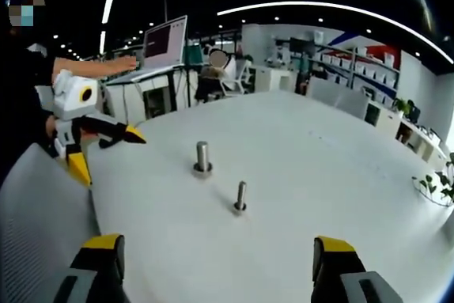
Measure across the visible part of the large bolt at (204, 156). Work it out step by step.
True size ≈ 6.0 cm
Edges: (202, 173), (206, 141)
Apparent size = √((206 − 202)² + (173 − 141)²) = 32 px
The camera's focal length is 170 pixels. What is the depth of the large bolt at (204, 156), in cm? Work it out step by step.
Depth = focal length × true size / apparent size = 170 × 6.0 / 32 = 31.9 cm
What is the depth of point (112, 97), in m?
1.77
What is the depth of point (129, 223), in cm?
23.0
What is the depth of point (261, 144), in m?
0.41
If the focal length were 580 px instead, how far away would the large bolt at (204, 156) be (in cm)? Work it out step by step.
Depth = focal length × true size / apparent size = 580 × 6.0 / 32 = 108.8 cm
